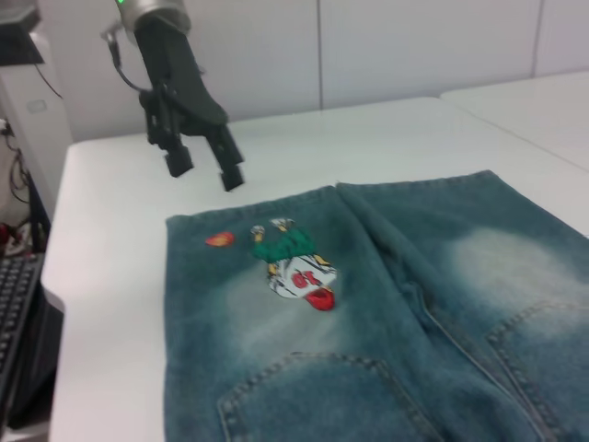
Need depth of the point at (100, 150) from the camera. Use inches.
31.8 inches
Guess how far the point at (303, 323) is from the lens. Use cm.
42.3 centimetres
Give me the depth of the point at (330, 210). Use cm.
57.9 centimetres
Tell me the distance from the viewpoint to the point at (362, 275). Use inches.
18.4 inches
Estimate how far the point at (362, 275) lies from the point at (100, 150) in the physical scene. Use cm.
50.4 centimetres
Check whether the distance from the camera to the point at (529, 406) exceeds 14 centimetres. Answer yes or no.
Yes
